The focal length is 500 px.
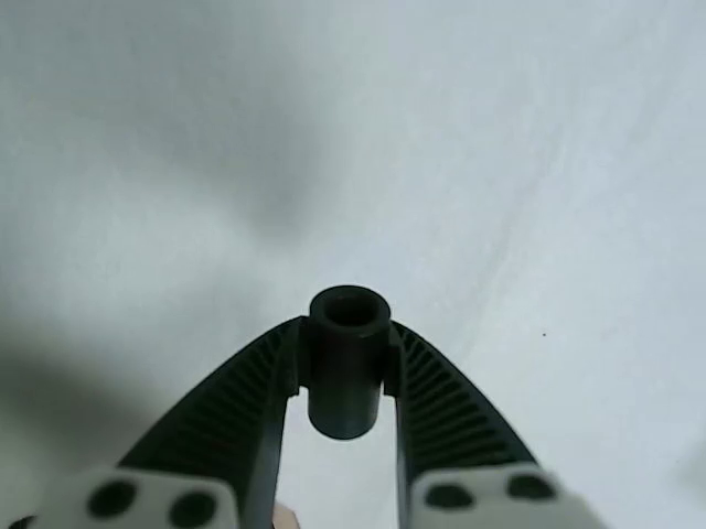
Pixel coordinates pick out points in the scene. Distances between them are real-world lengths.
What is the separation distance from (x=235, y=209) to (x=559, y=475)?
166 millimetres

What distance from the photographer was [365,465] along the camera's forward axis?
0.200m

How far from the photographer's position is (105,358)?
0.180m

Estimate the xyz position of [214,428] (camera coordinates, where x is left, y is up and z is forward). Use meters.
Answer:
(0.028, -0.030, 0.093)

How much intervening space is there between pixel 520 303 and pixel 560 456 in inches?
2.84

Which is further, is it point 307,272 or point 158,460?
point 307,272

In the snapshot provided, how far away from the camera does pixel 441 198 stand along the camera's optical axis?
16.4 centimetres

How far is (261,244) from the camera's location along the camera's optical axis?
16.7 centimetres

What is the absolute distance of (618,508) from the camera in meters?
0.212

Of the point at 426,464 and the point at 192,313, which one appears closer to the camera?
the point at 426,464

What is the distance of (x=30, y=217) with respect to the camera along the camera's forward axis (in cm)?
16.2

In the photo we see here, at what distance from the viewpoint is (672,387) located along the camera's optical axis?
19.2cm

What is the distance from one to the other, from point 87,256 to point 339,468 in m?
0.123

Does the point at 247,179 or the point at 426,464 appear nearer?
the point at 426,464

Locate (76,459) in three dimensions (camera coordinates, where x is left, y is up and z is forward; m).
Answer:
(0.112, -0.076, 0.195)

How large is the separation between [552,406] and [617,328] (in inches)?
1.51

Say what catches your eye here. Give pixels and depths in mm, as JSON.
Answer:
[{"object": "sleeve", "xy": [350, 380], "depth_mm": 127}]

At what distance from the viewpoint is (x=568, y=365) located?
18.7cm
